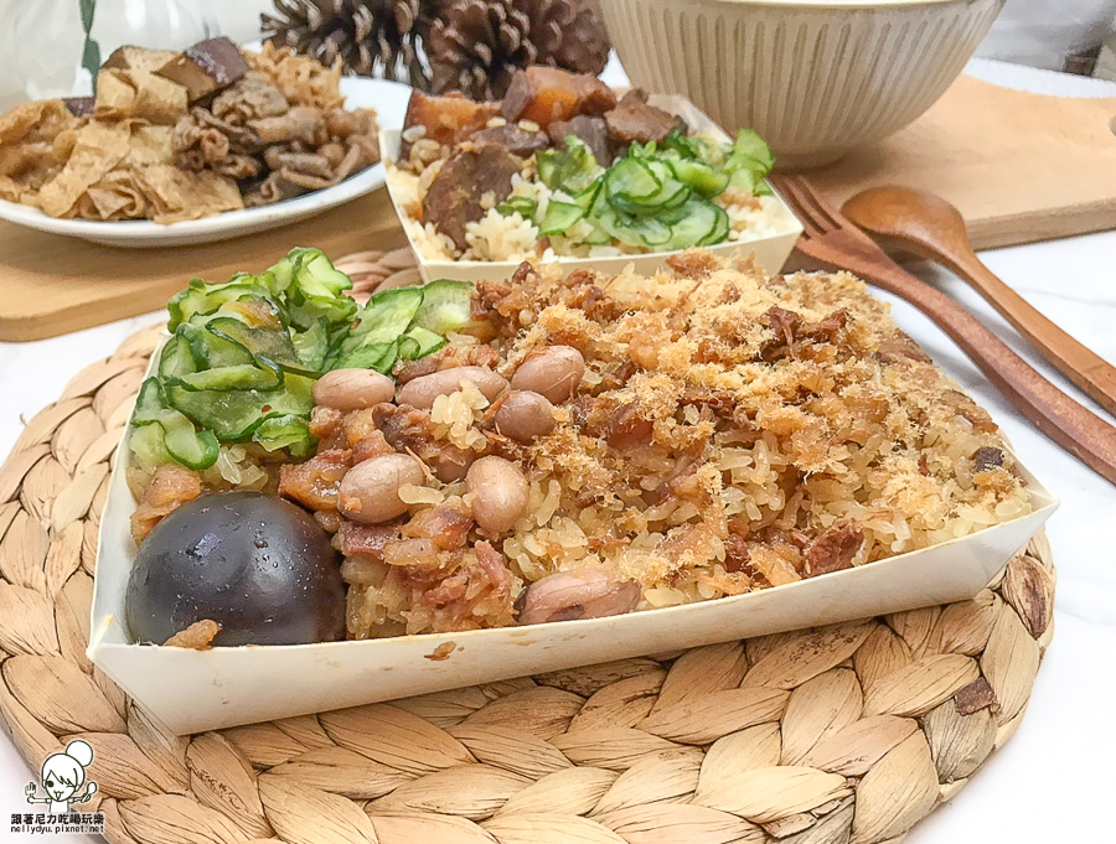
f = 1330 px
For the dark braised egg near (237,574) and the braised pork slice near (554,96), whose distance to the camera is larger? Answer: braised pork slice
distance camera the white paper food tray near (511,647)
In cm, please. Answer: 23.7
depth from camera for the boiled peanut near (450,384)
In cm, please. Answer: 26.9
